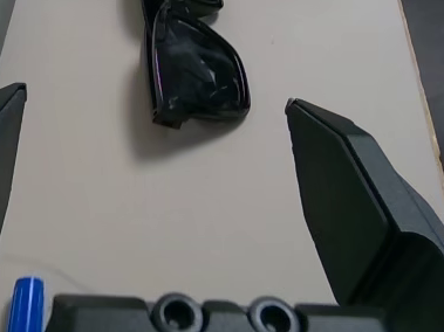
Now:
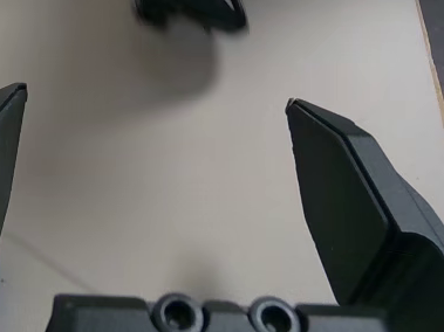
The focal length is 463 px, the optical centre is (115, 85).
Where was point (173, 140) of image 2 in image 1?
[188, 174]
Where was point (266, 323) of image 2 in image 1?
on the gripper
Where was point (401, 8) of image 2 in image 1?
[390, 35]
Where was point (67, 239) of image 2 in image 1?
[101, 268]
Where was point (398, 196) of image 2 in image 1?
on the gripper
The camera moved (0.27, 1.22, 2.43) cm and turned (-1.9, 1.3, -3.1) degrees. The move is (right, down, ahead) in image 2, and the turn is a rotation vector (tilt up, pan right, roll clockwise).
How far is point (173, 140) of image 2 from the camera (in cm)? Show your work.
Match in image 1: (188, 174)
Lens distortion: small
With the camera's turn undone = (188, 174) rotated by (1.9, -1.3, 3.1) degrees = (172, 161)
Parallax in y = 161 - 140 = 21 px
Pixels from centre = 161 - 85 = 76 px
Depth = (focal length · move down - pixels from centre · move ahead) / parallax = (463 · 1.22 - 76 · 2.43) / 21 = (564.86 - 184.68) / 21 = 380.18 / 21 = 18.1 cm
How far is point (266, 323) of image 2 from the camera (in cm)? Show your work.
Match in image 1: it moves with the camera, so can't triangulate
Depth ≈ 5.8 cm
